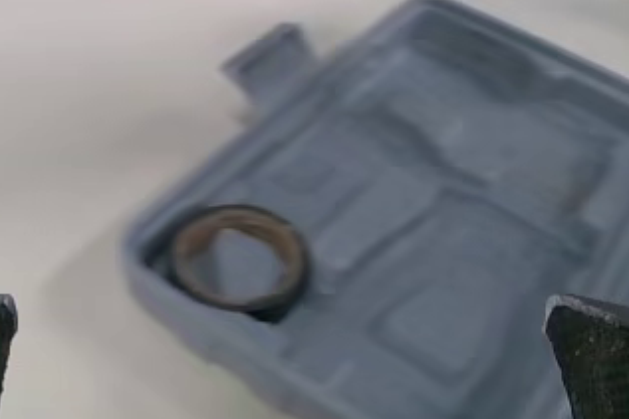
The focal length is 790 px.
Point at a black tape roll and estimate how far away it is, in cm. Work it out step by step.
Pixel: (201, 227)
Opposite edges: (170, 240), (308, 277)
Size in the image = √((308 − 170)² + (277 − 240)²) = 143 px
Real size ≈ 4.2 cm
Distance from the camera = focal length × real size / size in the image = 790 × 4.2 / 143 = 23.2 cm
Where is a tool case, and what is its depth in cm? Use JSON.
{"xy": [467, 173], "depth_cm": 27.3}
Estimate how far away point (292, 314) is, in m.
0.227
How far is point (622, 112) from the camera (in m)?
0.300
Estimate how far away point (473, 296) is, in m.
0.239
